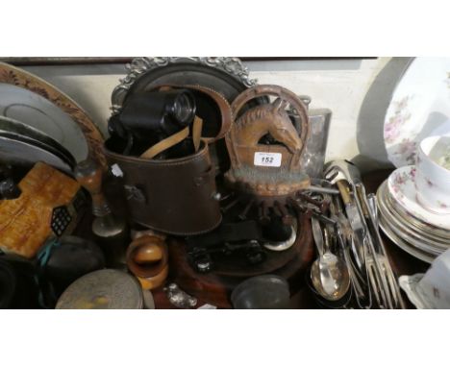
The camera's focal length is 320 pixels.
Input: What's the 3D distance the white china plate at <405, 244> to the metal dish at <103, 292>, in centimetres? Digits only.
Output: 49.4
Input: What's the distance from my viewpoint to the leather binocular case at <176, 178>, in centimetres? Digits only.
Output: 48.4
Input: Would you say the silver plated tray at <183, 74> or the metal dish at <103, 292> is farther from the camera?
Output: silver plated tray
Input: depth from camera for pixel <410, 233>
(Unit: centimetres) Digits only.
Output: 55.0
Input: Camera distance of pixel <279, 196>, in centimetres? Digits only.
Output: 59.2
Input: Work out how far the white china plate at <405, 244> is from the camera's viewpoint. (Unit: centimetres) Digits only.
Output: 55.8
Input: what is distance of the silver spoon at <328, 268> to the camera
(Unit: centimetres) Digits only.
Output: 53.4
